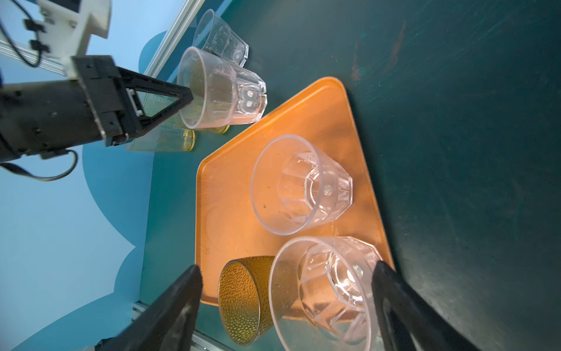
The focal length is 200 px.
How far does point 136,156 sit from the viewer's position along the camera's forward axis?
74.5 centimetres

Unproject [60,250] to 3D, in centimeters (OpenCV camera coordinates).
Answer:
(-64.0, 24.3, 57.0)

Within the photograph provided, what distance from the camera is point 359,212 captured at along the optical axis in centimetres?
21.5

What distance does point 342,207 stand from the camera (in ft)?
0.670

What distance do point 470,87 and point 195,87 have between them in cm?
28.9

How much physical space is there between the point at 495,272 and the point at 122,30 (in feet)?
2.989

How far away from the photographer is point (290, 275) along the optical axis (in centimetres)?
18.2

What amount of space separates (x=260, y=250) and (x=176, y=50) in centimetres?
62.9

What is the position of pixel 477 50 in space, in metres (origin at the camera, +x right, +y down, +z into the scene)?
(0.171, -0.091, 0.173)

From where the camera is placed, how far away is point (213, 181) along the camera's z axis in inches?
17.20

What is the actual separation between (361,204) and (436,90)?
4.94 inches

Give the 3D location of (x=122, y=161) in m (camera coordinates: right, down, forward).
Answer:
(-0.581, 0.002, 0.713)

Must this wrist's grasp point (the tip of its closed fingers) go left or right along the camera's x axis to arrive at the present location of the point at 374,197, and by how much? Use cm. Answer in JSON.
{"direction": "right", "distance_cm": 9.4}

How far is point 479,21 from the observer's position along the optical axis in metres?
0.175

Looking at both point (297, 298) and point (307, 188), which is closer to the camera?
point (297, 298)

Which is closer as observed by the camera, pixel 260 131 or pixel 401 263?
pixel 401 263

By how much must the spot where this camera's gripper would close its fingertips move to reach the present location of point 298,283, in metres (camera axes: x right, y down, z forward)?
(0.016, 0.059, 0.094)

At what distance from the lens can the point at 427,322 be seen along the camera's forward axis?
62mm

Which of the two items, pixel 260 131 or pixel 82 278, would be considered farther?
pixel 82 278

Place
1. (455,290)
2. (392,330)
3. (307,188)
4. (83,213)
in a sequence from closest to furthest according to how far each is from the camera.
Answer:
(392,330) → (455,290) → (307,188) → (83,213)

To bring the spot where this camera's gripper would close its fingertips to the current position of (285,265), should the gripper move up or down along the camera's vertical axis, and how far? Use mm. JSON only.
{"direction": "down", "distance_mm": 37}

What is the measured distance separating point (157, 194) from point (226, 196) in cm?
42.6

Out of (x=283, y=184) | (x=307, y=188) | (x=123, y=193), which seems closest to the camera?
(x=283, y=184)

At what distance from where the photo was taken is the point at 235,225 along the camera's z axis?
14.17 inches

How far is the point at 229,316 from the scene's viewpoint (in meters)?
0.221

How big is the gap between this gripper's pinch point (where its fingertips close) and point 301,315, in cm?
11.1

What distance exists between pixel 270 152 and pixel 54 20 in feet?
0.734
